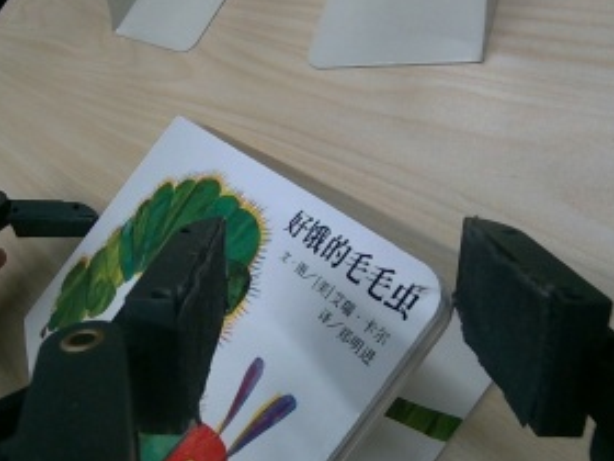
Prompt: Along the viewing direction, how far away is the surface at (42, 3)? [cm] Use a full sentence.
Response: The distance from the camera to the surface at (42, 3) comes out to 39.1cm.

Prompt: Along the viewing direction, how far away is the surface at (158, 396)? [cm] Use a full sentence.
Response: The distance from the camera to the surface at (158, 396) comes out to 7.3cm.

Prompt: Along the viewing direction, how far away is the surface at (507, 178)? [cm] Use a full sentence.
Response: The distance from the camera to the surface at (507, 178) comes out to 17.0cm.

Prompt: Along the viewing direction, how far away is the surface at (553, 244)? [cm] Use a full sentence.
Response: The distance from the camera to the surface at (553, 244) comes out to 15.7cm.

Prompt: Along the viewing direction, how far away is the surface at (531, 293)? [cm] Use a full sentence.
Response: The distance from the camera to the surface at (531, 293) comes out to 7.4cm.

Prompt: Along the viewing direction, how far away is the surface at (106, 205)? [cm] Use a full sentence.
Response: The distance from the camera to the surface at (106, 205) comes out to 26.5cm.

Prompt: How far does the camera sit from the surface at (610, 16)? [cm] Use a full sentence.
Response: The distance between the lens and the surface at (610, 16) is 17.3cm.

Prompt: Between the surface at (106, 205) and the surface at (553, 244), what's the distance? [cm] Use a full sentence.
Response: distance from the surface at (106, 205) to the surface at (553, 244) is roughly 22.2cm

